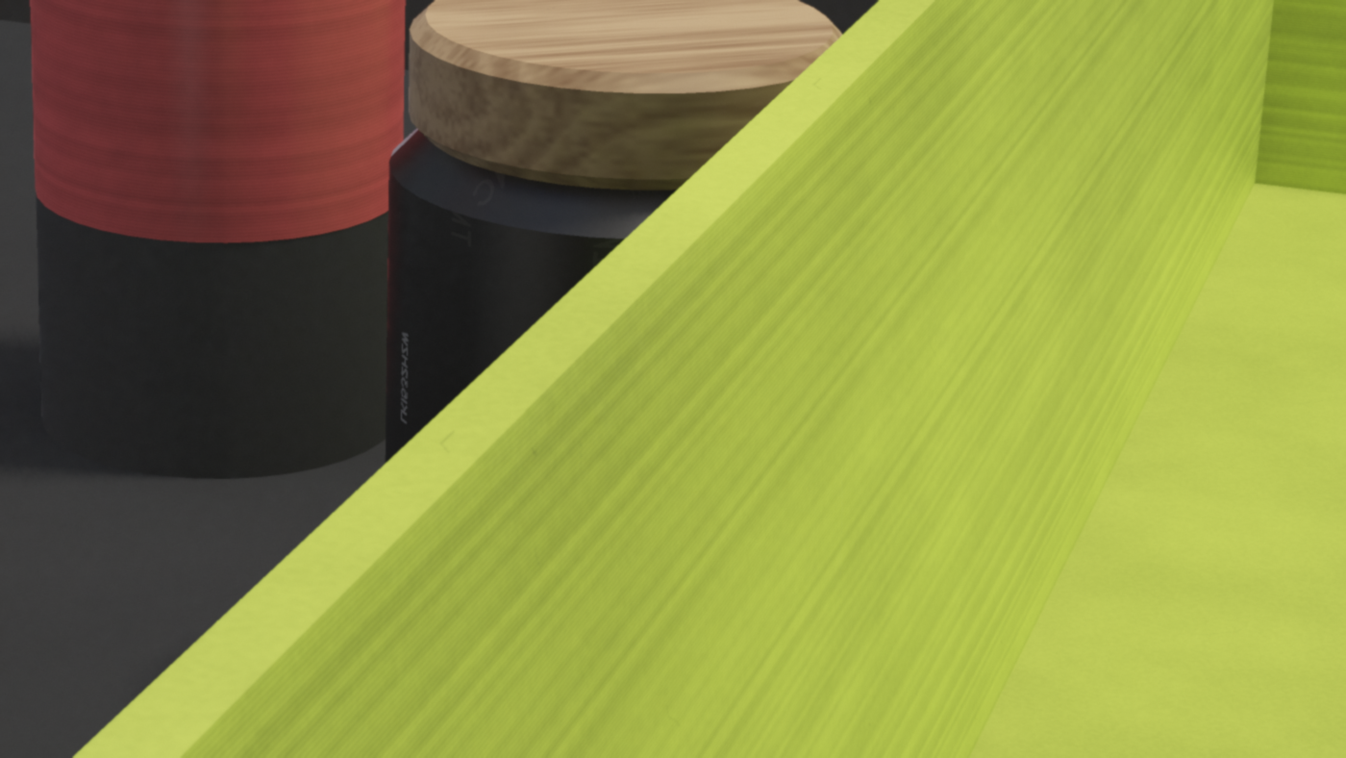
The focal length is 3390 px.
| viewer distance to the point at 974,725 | 456 millimeters. |
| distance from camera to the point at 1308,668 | 487 millimeters. |
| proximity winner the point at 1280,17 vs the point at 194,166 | The point at 194,166. |
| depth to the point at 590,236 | 420 millimeters. |
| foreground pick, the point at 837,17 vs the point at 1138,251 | The point at 1138,251. |
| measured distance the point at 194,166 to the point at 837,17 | 426 millimeters. |
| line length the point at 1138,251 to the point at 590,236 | 158 millimeters. |
